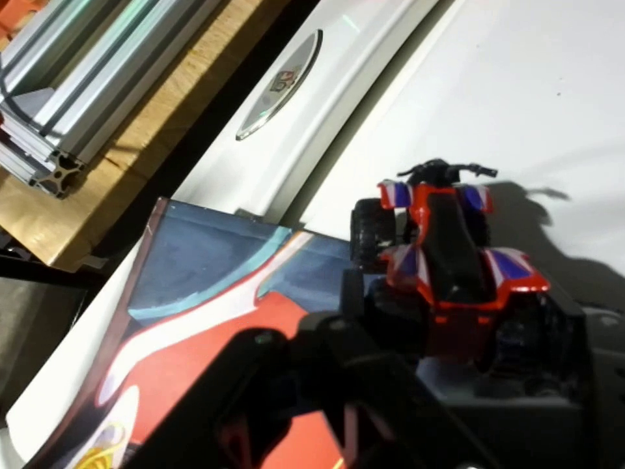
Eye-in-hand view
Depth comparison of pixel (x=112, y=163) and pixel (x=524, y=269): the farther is pixel (x=112, y=163).
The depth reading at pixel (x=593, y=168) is 202 millimeters.
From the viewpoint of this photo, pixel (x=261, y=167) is 283 millimeters away.
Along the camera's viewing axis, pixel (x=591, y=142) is 205 millimeters out.
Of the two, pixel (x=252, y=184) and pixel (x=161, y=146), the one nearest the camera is pixel (x=252, y=184).
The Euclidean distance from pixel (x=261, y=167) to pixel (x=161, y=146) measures 184 millimeters.
